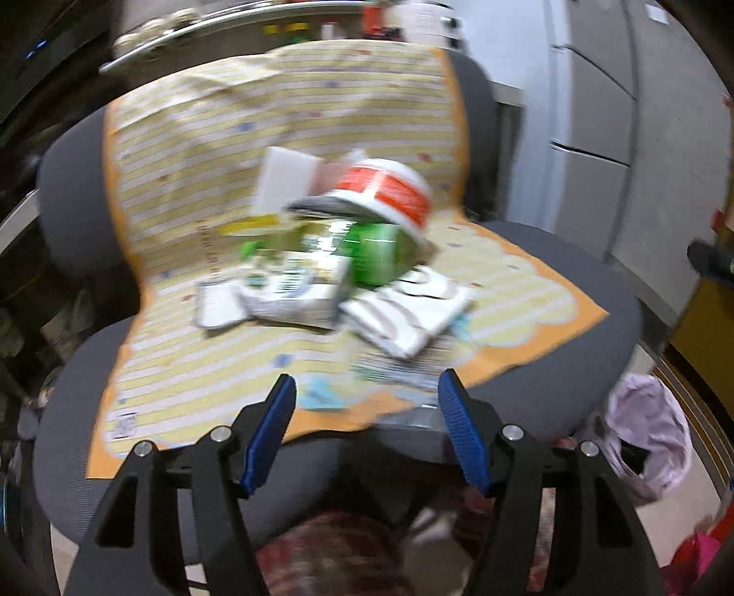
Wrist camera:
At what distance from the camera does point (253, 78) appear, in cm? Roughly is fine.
28 cm
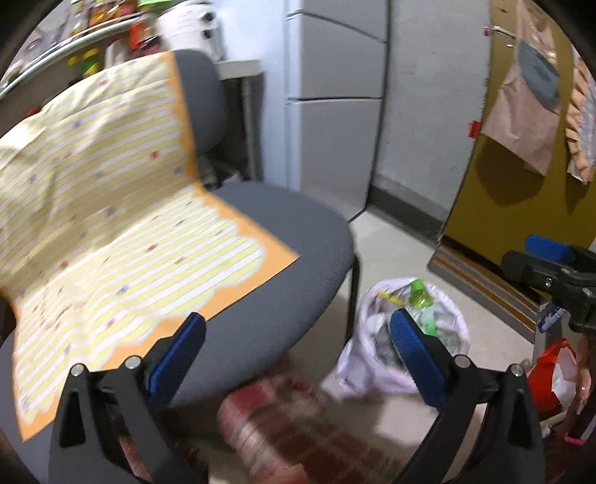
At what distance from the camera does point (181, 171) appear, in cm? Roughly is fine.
44 cm
